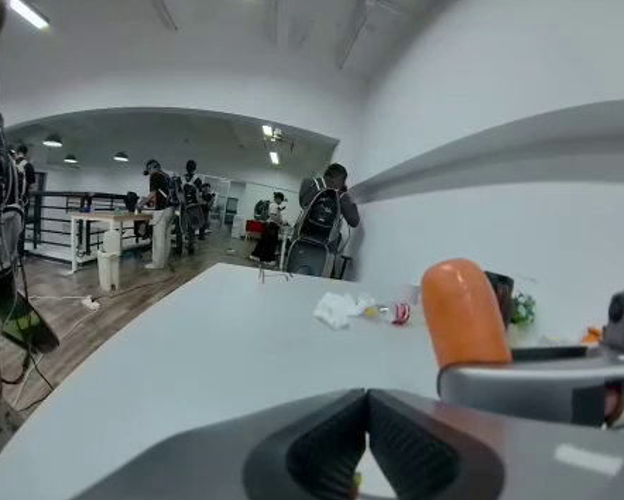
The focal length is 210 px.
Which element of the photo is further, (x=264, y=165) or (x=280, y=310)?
(x=264, y=165)

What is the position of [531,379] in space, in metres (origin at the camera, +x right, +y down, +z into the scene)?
(0.087, 0.050, 0.047)

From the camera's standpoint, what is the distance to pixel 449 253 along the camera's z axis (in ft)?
2.70

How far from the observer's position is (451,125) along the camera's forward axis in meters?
0.75

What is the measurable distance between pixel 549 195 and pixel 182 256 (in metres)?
3.91

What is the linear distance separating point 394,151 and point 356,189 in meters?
0.81

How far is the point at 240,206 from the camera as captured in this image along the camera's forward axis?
4.25 m

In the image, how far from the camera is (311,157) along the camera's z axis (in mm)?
4132

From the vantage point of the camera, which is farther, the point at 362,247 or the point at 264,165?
the point at 264,165

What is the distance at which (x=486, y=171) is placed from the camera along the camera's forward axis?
26.87 inches

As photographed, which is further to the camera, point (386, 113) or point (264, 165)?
point (264, 165)

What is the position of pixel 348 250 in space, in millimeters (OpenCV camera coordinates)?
(368, 3, 2190)

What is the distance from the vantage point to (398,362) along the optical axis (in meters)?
0.35

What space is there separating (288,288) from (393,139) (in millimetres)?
1224

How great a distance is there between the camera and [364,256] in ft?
5.71

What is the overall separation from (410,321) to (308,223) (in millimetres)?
1179

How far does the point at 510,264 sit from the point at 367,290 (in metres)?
0.54

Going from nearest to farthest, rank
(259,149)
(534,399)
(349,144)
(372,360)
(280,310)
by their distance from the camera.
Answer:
1. (534,399)
2. (372,360)
3. (280,310)
4. (349,144)
5. (259,149)

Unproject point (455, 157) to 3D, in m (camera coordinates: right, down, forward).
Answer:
(0.636, -0.458, 0.826)

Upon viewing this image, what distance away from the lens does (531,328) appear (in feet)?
1.28

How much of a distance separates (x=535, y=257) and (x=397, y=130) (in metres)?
1.17

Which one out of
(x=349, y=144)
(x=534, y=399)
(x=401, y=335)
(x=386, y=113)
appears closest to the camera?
(x=534, y=399)

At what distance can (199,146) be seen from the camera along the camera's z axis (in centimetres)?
400.0
